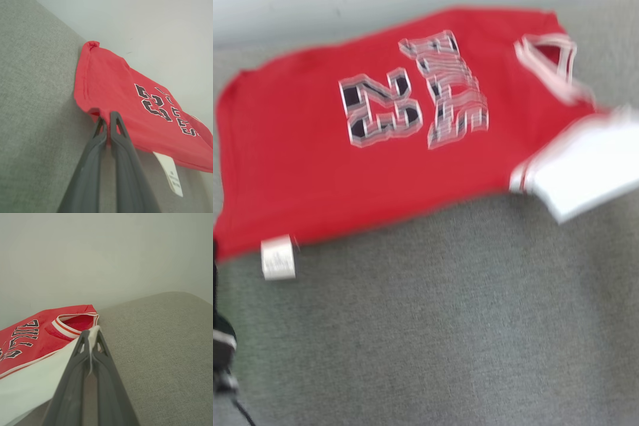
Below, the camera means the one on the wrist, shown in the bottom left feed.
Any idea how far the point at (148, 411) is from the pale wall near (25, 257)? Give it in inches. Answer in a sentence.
A straight line from the point at (148, 411) to the pale wall near (25, 257) would be 19.1 inches long.

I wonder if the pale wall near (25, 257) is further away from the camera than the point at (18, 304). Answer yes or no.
no

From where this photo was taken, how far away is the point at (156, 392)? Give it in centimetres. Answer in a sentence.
Along the camera's viewing axis, the point at (156, 392) is 20.3 centimetres out.

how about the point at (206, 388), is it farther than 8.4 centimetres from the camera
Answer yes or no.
yes

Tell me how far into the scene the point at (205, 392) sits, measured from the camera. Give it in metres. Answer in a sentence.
The range from the camera to the point at (205, 392) is 0.197 metres.

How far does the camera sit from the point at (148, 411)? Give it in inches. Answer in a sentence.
From where the picture was taken, the point at (148, 411) is about 7.2 inches away.

